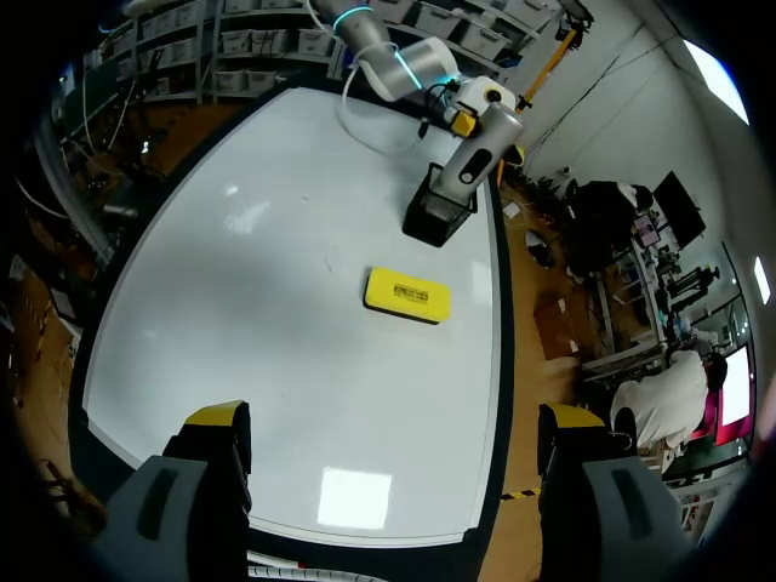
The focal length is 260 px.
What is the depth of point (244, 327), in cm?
26.1
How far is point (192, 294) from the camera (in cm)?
24.9
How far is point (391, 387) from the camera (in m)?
0.292
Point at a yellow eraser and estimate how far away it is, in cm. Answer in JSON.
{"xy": [397, 294], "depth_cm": 31.6}
